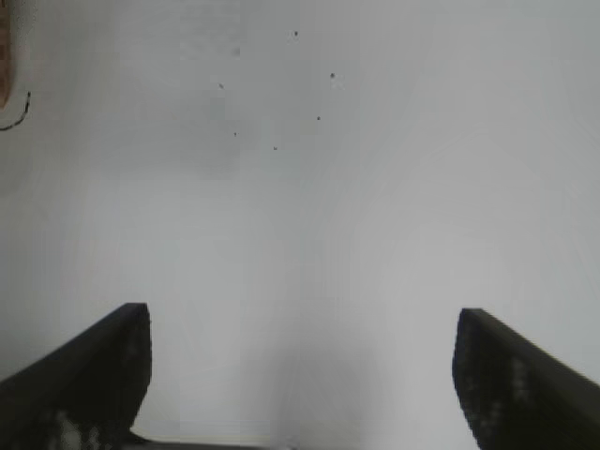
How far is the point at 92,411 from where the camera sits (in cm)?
9.1

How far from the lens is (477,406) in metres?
0.109

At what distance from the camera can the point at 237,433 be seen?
1.096 feet

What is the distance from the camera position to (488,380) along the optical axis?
0.103 metres

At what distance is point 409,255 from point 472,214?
0.058 m

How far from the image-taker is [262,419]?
1.101 ft

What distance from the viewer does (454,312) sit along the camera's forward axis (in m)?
0.350

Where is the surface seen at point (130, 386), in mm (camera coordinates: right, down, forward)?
(-39, 39, 109)

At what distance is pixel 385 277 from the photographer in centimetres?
35.5

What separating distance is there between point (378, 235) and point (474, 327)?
0.252 meters

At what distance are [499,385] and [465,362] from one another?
16mm

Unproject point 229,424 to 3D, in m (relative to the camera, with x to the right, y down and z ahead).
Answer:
(-0.051, 0.145, 0.335)

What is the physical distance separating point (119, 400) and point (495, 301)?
1.011ft

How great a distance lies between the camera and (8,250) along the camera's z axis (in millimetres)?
358

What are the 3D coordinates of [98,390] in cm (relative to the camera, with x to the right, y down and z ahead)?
(-3.9, 3.4, 9.4)

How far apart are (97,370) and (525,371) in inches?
3.17

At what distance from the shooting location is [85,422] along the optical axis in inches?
3.49
